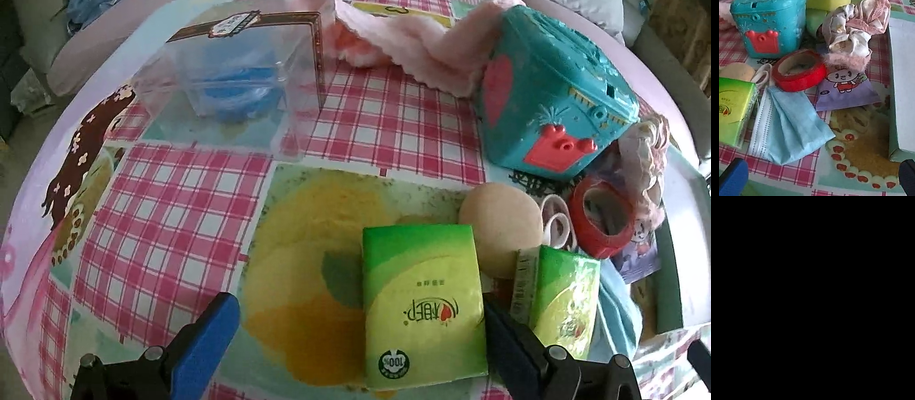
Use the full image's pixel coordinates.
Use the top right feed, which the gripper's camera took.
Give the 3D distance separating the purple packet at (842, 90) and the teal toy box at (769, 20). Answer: roughly 4.1 in
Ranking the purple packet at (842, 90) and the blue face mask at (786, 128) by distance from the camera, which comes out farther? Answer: the purple packet
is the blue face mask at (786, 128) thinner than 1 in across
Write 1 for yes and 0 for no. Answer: 0
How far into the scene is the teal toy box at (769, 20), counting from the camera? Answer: roughly 6.5 in
